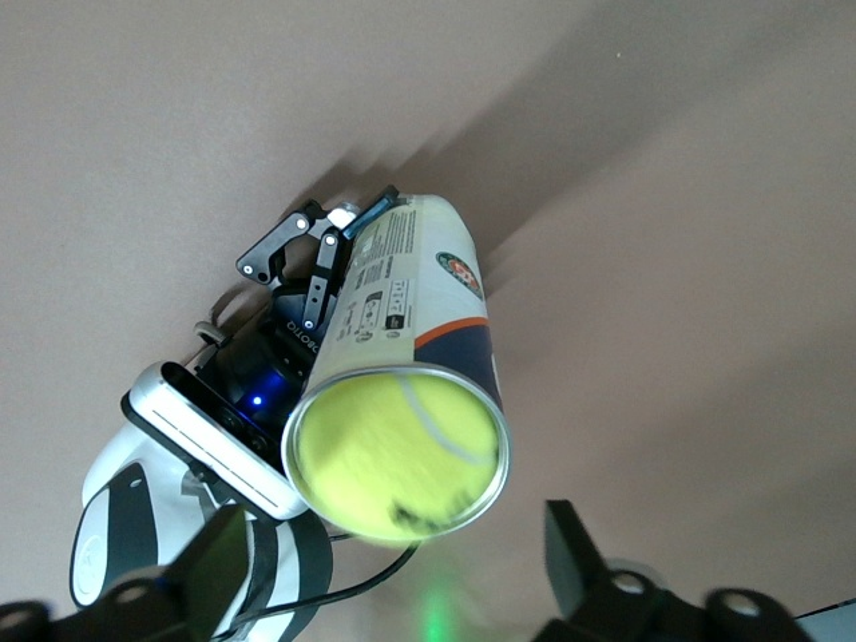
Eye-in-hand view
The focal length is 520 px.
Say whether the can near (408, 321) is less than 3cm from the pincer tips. No.
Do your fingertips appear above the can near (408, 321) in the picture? No.
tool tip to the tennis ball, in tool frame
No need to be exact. 0cm to the left, 2cm up, 0cm forward.
